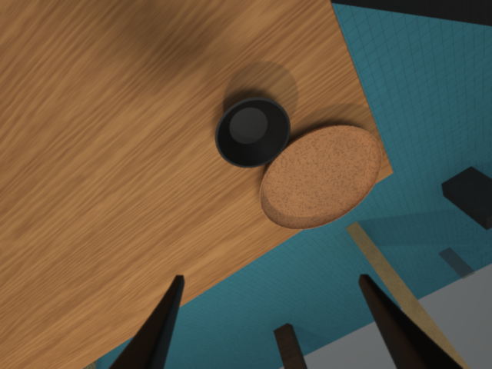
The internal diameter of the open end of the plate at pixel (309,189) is 8.2 in.
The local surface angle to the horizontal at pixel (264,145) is 52 deg.
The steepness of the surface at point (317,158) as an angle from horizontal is 0 deg.
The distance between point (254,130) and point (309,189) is 6.2 in.
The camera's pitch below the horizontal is 49 deg.
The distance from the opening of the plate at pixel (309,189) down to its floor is 0.6 in.
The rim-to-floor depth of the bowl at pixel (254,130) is 1.0 in.
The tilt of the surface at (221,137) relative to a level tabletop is 53 deg.
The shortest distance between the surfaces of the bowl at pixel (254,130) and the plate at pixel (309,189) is 0.3 in.
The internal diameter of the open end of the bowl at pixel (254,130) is 3.6 in.
